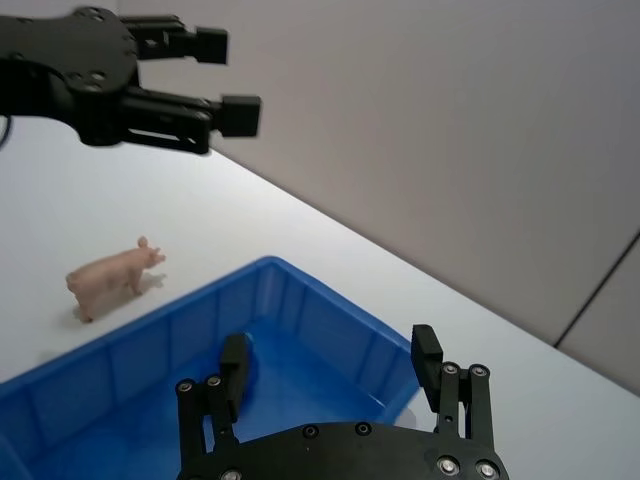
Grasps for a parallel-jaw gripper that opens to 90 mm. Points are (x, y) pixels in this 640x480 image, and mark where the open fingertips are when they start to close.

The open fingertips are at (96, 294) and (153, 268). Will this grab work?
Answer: No

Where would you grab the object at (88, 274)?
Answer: [[63, 283], [118, 313]]

